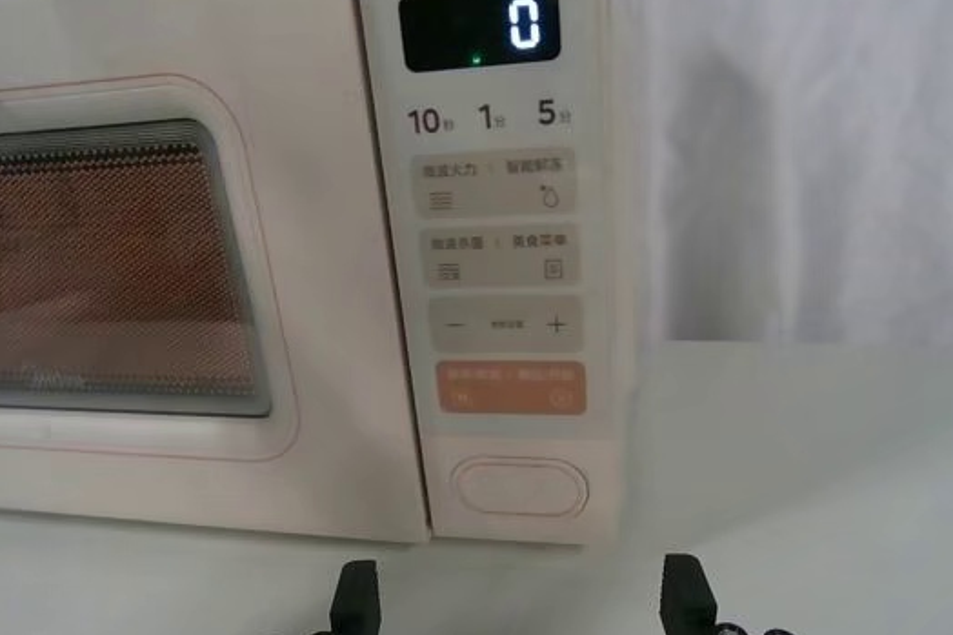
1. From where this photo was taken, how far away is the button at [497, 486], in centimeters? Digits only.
29.8
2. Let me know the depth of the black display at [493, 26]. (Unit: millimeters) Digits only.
228
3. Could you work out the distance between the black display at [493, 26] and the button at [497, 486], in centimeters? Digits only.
17.5
